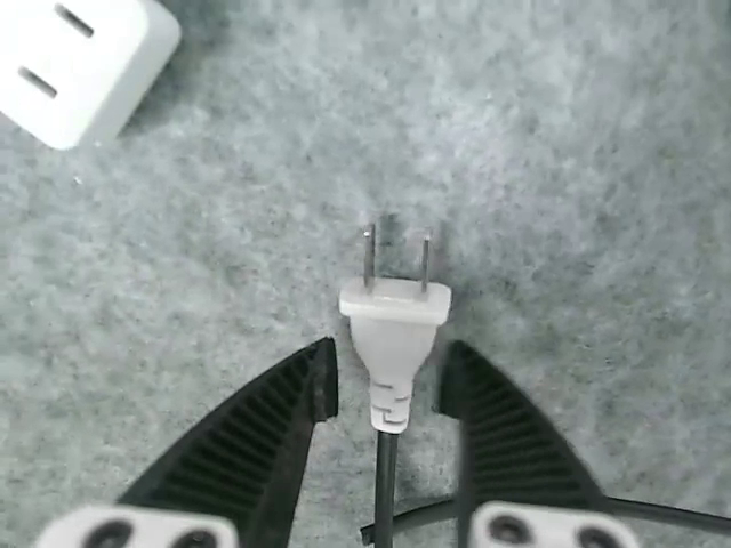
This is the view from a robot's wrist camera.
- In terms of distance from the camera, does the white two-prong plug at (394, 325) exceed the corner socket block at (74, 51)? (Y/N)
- Y
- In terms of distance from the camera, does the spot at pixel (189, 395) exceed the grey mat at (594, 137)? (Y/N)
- Y
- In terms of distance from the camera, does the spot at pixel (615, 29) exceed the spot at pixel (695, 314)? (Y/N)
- N
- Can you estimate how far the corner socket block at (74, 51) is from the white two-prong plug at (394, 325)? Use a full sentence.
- A string stretched from the white two-prong plug at (394, 325) to the corner socket block at (74, 51) would measure 8.0 centimetres.
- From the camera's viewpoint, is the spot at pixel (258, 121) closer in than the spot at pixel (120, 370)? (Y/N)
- Y
